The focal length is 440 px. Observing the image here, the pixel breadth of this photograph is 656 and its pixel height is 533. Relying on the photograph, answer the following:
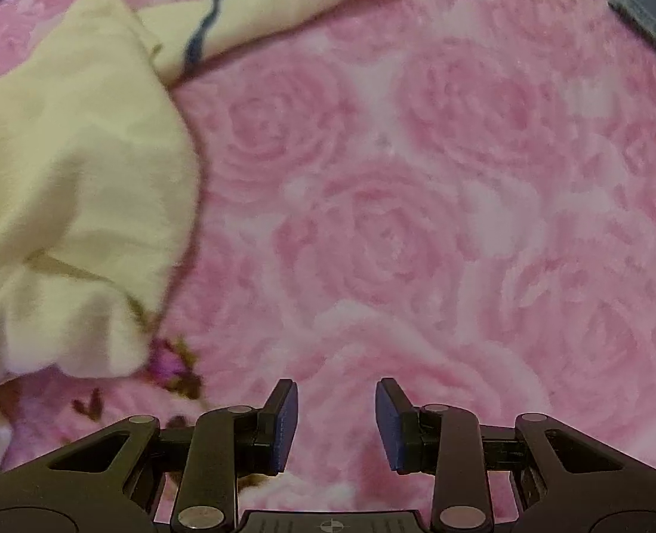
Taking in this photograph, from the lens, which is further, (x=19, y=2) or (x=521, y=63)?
(x=19, y=2)

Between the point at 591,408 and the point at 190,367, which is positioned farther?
the point at 190,367

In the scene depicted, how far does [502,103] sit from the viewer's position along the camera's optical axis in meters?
0.28

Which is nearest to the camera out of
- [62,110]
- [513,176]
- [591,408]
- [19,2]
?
[591,408]

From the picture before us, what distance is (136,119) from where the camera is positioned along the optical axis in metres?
0.28

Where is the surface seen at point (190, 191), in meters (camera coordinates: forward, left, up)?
(0.283, 0.090, 0.050)

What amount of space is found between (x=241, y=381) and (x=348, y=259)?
0.314 feet

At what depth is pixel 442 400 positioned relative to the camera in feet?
0.75

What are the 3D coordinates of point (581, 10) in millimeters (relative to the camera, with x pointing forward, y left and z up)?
(290, -214, 221)

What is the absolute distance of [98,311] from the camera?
248mm

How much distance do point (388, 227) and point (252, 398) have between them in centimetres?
12.9

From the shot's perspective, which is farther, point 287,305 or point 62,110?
point 62,110

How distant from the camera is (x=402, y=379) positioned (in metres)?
0.24

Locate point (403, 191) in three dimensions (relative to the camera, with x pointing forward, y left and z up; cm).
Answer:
(27.1, -4.6, 4.6)

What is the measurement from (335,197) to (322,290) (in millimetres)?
60

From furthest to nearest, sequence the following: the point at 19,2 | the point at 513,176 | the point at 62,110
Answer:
the point at 19,2, the point at 62,110, the point at 513,176

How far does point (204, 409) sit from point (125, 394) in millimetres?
61

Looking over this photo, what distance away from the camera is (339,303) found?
0.26 meters

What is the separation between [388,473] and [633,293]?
0.586 feet

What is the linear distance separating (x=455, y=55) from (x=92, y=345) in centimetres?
32.0

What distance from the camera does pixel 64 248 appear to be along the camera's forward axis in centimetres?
25.6

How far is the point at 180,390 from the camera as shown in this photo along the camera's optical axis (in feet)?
0.85

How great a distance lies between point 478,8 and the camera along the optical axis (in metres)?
0.31
